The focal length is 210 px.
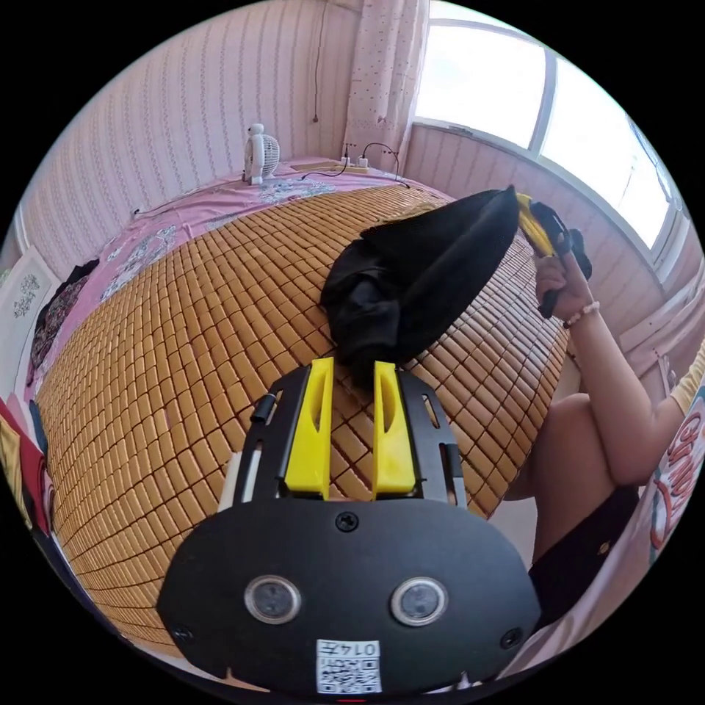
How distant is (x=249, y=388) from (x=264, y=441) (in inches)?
7.75

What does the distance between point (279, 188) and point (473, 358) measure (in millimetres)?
967

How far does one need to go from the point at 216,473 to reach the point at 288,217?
626 millimetres

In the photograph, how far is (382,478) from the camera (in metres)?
0.06

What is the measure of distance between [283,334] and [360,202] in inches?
23.29

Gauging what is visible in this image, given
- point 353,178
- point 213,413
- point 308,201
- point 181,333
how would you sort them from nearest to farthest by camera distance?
point 213,413 < point 181,333 < point 308,201 < point 353,178

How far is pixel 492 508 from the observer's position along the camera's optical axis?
0.18 metres

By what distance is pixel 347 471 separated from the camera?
0.20 m

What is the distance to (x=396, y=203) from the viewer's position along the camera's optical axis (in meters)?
0.60

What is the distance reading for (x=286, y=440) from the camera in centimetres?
7.3

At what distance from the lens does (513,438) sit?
22.8 cm

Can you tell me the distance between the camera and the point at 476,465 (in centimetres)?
20.8

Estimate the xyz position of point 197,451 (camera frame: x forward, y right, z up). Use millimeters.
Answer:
(194, -190, -111)

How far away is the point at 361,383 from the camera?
9.95 inches

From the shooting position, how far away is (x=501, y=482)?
0.20 meters

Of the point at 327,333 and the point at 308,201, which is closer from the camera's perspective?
the point at 327,333

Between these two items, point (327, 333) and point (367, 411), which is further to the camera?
point (327, 333)

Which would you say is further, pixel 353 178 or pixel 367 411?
pixel 353 178

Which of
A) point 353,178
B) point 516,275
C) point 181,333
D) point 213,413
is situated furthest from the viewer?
point 353,178

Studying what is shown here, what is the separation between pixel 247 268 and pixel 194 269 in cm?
15.4

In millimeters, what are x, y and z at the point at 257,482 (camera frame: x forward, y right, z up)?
(59, -33, -42)

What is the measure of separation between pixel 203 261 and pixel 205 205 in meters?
0.57

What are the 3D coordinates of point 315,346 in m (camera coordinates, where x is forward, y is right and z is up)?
(0.281, -0.053, 0.019)
